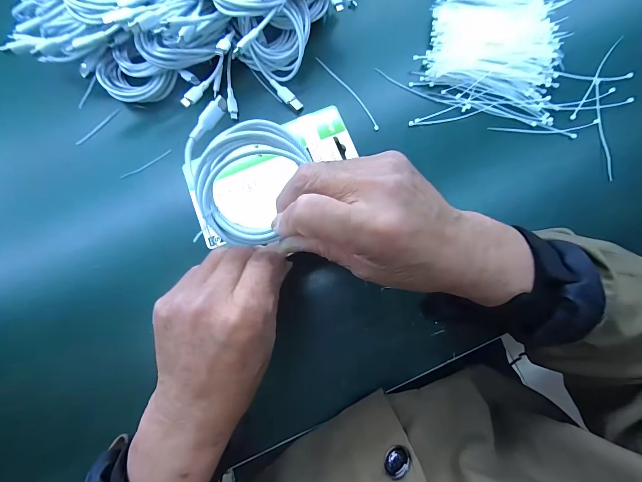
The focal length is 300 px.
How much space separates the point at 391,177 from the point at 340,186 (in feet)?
0.09

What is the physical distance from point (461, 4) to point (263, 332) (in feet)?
1.38

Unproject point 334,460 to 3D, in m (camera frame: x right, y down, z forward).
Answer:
(0.011, 0.170, 0.232)

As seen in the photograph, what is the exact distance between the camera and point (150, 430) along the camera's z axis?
195mm

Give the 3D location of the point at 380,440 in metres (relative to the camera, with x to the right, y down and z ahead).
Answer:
(0.045, 0.151, 0.227)

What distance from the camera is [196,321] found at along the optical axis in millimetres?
179

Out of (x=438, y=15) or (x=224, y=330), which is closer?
(x=224, y=330)

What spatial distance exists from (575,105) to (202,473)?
19.24 inches

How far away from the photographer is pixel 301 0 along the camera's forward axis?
0.33m

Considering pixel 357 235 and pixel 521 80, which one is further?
pixel 521 80

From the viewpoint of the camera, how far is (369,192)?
6.47 inches

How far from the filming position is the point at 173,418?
18.9cm

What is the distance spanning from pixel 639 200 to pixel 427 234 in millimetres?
576

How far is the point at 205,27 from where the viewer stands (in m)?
0.30

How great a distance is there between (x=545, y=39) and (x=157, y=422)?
507 mm

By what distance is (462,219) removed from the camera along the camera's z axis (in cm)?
20.1

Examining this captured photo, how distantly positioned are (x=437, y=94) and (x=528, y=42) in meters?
0.11

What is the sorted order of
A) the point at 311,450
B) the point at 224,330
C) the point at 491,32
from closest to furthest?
the point at 224,330, the point at 311,450, the point at 491,32

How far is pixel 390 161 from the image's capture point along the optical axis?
0.18 m

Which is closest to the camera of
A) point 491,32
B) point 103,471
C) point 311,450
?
point 103,471

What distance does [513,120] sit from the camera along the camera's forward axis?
1.083 ft

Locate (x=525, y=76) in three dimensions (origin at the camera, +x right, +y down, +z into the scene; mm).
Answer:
(226, -181, 330)

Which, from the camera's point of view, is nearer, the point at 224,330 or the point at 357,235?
the point at 357,235
